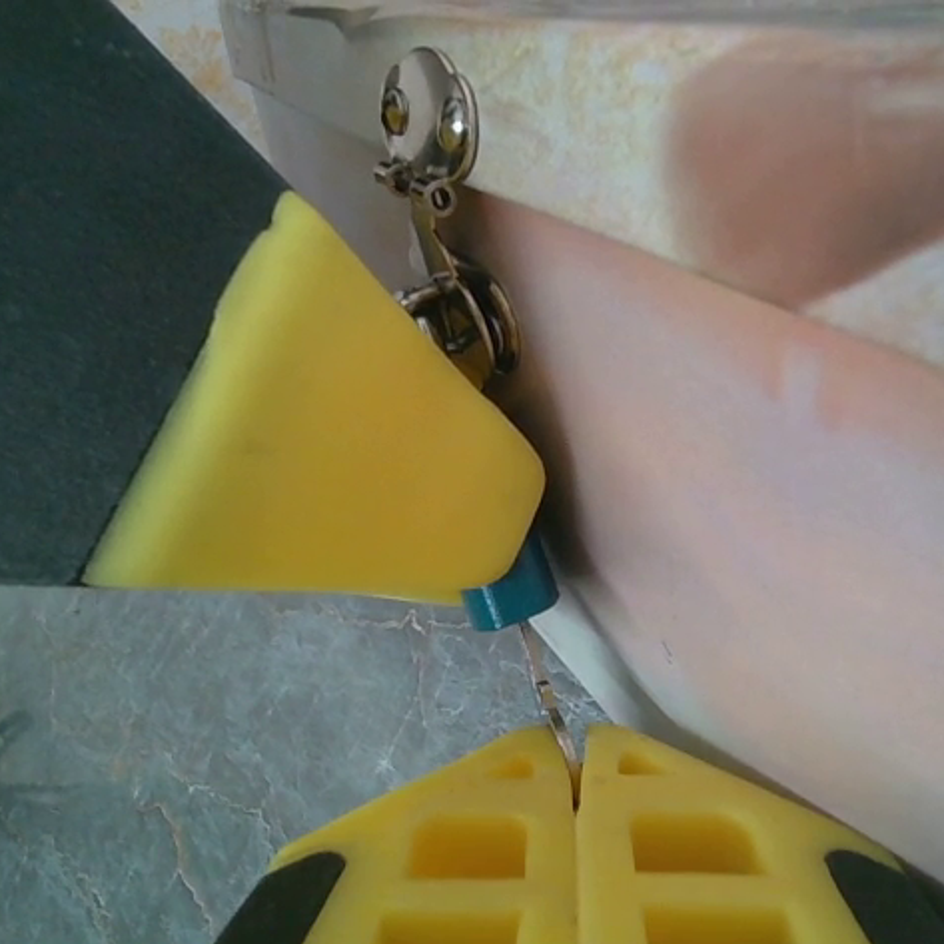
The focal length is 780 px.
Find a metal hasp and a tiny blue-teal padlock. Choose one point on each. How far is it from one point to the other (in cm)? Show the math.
Metal hasp: pixel (428, 120), depth ≈ 7.8 cm
Tiny blue-teal padlock: pixel (513, 593), depth ≈ 8.9 cm
Gap in the image plane ≈ 5.0 cm
Depth gap = 8.9 - 7.8 = 1.1 cm
Straight-line distance = √(gap in the image plane² + depth gap²) = √(5.0² + 1.1²) = 5.1 cm
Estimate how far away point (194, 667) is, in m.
0.36
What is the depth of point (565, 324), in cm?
7.8
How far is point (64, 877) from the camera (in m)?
0.33
